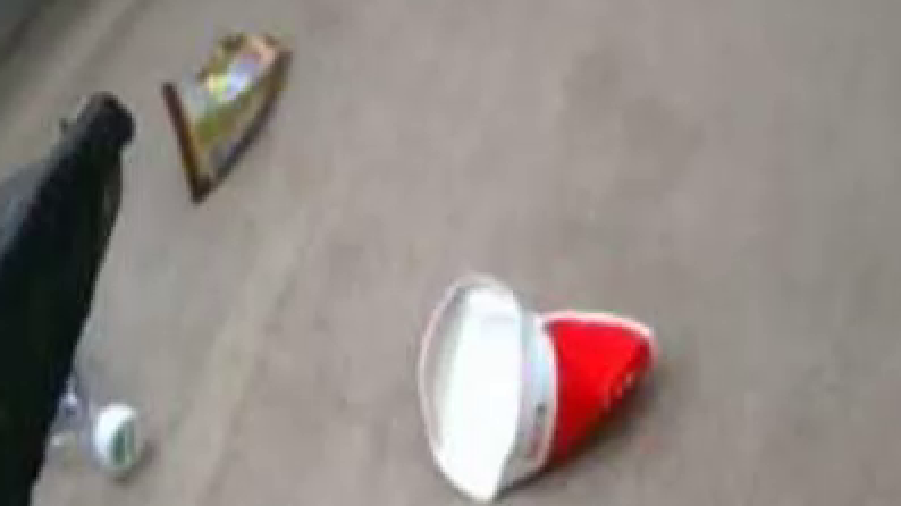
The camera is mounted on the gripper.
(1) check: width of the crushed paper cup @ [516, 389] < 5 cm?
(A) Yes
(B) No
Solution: (B)
